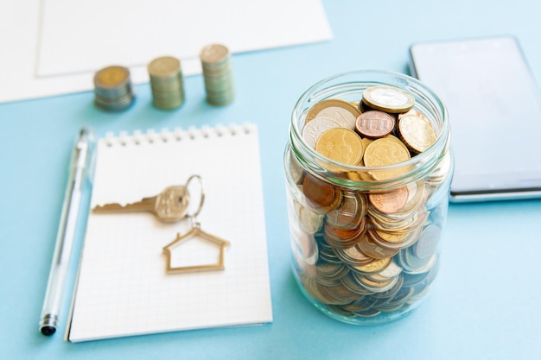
**Question:** Say which is more distant from the camera: the gold coin at pixel <335, 112> or the metal key.
**Answer:** the metal key

**Question:** Range to the house-shaped keychain? Roughly is fine. Spell it out.
**Answer:** forty-seven centimetres

**Question:** the jar filled with coins further than 20 centimetres from cam
**Answer:** yes

**Question:** What distance is the white pen from the camera at? Roughly is fine. Spell it out.
**Answer:** forty-seven centimetres

**Question:** How far back from the lens is the spiral notebook? Roughly is fine. Spell it out.
**Answer:** forty-seven centimetres

**Question:** How far off is point <159, 267> from whoever took this picture? Roughly is fine. Spell it out.
**Answer:** forty-six centimetres

**Question:** Which one is closer up, point <282, 100> or point <198, 302>?
**Answer:** point <198, 302>

**Question:** Please tell me the depth of point <250, 158> as seen from the camera. Roughly is fine. Spell it out.
**Answer:** fifty-one centimetres

